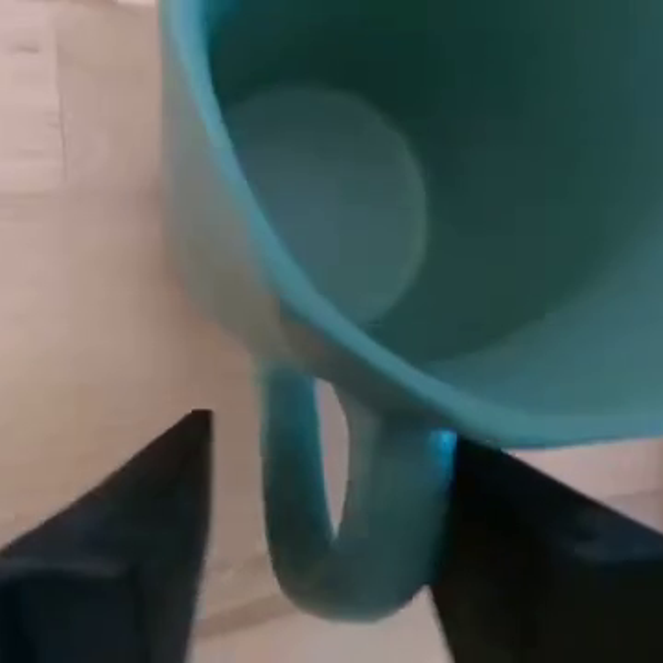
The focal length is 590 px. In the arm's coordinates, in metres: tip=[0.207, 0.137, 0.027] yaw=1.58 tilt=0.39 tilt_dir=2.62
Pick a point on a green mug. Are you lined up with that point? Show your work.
Green mug: at (374, 205)
Going straight down, the gripper lands at: (306, 430)
Offset right in the picture ≈ 0.026 m
Offset up in the picture ≈ 0.049 m
Picture right, in the arm's axes = (cos(yaw), sin(yaw)) = (cos(1.58), sin(1.58)) = (-0.009, 1.000)
Picture up, in the arm's axes = (-sin(yaw), cos(yaw)) = (-1.000, -0.009)
Move = offset right · picture right + offset up · picture up = 0.026 · (-0.009, 1.000) + 0.049 · (-1.000, -0.009) = (-0.049, 0.026) m
Goal = tip + move = (0.207, 0.137) + (-0.049, 0.026) = (0.158, 0.163) m
Length of the move = √((-0.049)² + 0.026²) = 0.055 m
Lined up (within 0.02 m)? 0.055 ≥ 0.02, so no
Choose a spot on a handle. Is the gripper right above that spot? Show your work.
Handle: at (354, 571)
Going straight down, the gripper lands at: (306, 430)
Offset right in the picture ≈ -0.002 m
Offset up in the picture ≈ -0.014 m
Picture right, in the arm's axes = (cos(yaw), sin(yaw)) = (cos(1.58), sin(1.58)) = (-0.009, 1.000)
Picture up, in the arm's axes = (-sin(yaw), cos(yaw)) = (-1.000, -0.009)
Move = offset right · picture right + offset up · picture up = -0.002 · (-0.009, 1.000) + (-0.014) · (-1.000, -0.009) = (0.014, -0.002) m
Goal = tip + move = (0.207, 0.137) + (0.014, -0.002) = (0.221, 0.135) m
Length of the move = √(0.014² + (-0.002)²) = 0.014 m
Lined up (within 0.02 m)? 0.014 < 0.02, so yes
